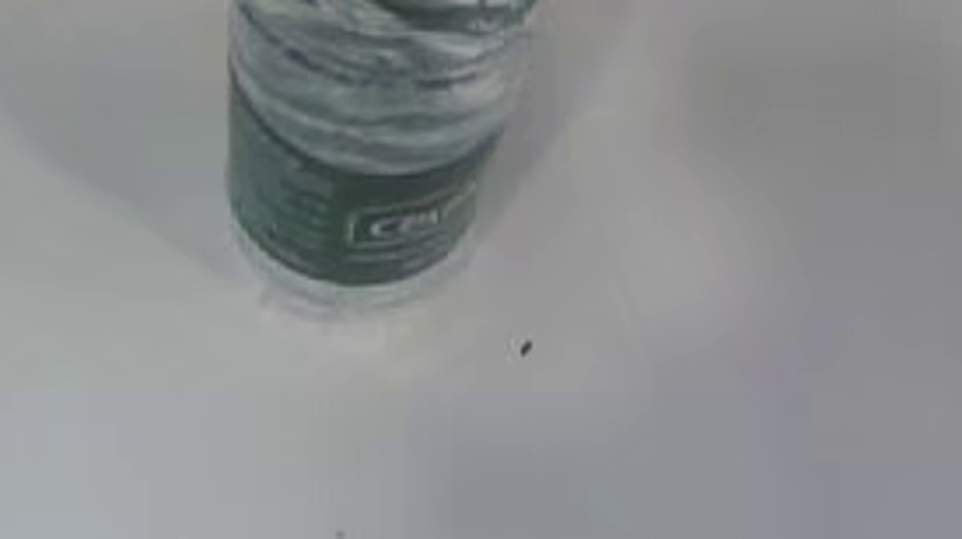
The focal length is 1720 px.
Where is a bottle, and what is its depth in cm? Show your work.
Pixel: (383, 54)
Endpoints: (232, 5), (536, 5)
Apparent size = 536 - 232 = 304 px
True size ~ 5.7 cm
Distance from the camera = focal length * true size / apparent size = 1720 * 5.7 / 304 = 32.2 cm
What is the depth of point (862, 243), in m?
0.43
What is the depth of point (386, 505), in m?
0.41
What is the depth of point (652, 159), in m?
0.44
